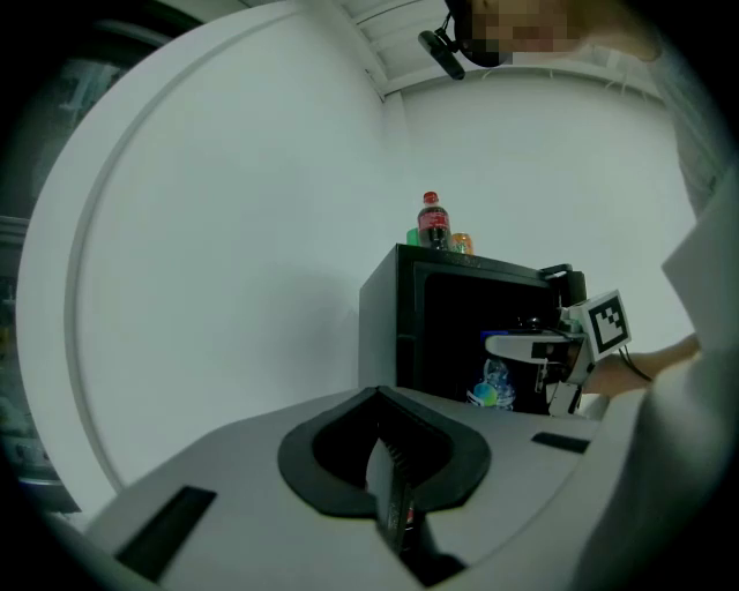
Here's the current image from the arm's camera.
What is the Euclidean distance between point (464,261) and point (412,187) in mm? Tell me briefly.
Best guess: 802 mm.
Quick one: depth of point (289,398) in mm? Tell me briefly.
About 350 mm.
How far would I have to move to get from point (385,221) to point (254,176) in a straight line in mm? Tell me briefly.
~639 mm
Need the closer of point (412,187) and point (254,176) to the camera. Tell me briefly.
Point (254,176) sits closer.
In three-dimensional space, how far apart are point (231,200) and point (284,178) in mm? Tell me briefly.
Best guess: 153 mm.
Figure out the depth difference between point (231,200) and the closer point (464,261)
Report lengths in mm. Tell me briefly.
My estimate is 39 mm.
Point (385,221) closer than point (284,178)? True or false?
false
